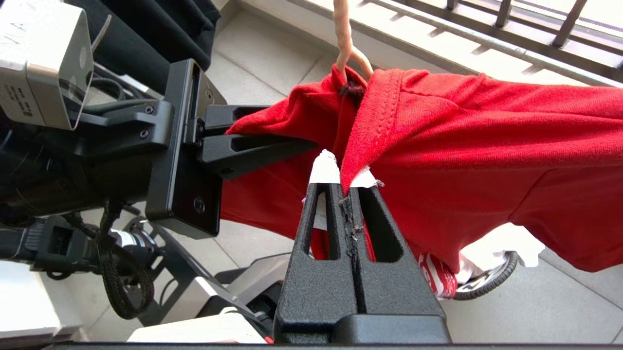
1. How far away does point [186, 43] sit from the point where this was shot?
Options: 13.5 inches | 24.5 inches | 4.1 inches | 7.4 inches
24.5 inches
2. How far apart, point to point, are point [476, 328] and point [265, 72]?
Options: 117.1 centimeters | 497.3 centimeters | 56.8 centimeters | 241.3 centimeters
117.1 centimeters
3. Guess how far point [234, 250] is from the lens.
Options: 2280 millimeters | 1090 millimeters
1090 millimeters
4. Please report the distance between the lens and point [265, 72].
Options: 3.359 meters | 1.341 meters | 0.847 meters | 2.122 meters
1.341 meters
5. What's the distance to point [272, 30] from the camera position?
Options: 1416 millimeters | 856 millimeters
1416 millimeters
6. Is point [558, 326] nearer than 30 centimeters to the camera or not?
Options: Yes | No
No
